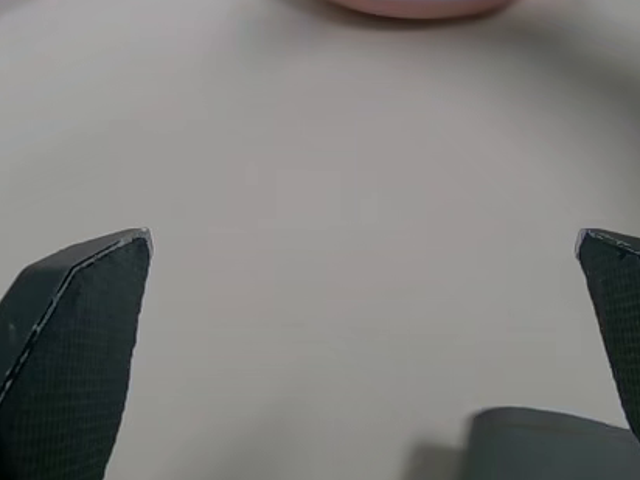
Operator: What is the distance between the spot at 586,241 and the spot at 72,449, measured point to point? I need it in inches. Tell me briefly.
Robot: The distance is about 3.1 inches.
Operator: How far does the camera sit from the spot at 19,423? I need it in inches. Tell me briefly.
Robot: Roughly 2.4 inches.
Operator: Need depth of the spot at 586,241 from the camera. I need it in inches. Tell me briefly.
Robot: Around 3.9 inches.
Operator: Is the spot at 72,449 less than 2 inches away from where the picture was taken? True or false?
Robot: False
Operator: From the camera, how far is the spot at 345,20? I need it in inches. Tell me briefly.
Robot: That's 15.1 inches.
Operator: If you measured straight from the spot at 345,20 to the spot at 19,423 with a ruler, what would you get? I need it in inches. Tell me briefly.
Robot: About 14.2 inches.
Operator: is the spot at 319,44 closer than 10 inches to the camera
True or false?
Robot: False
